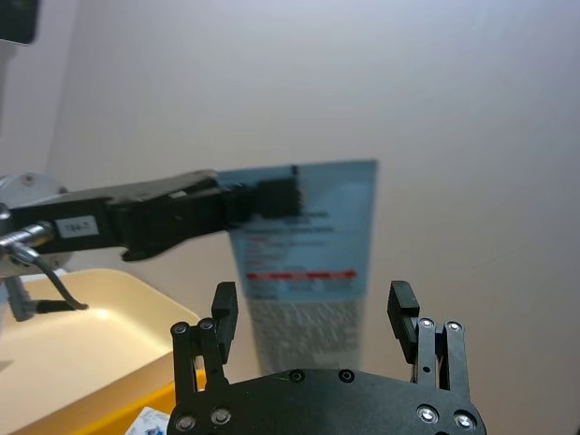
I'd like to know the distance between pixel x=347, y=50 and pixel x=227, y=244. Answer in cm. ~31.7 cm.
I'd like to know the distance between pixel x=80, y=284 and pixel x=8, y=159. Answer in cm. ~29.1 cm.
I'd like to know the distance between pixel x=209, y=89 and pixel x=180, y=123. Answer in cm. ~7.8 cm.
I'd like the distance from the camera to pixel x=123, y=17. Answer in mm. ~664 mm.
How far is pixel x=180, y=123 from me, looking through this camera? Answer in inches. ~23.7 in.
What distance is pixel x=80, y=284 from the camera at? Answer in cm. ~62.5 cm.
